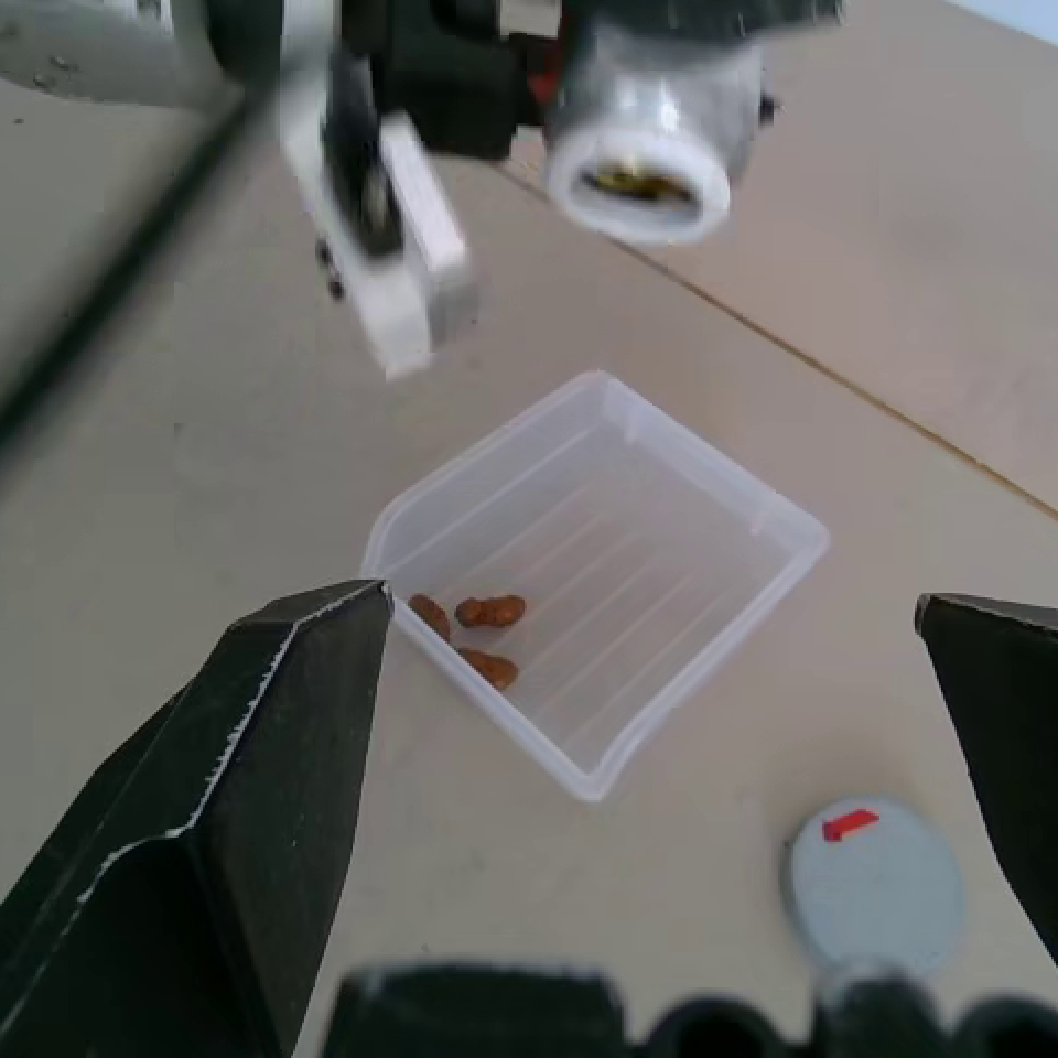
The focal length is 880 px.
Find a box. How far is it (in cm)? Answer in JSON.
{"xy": [730, 552], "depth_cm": 30.7}
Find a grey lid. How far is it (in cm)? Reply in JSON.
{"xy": [876, 887], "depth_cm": 23.6}
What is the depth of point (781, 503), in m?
0.288
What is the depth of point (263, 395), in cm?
33.4
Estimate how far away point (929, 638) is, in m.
0.104
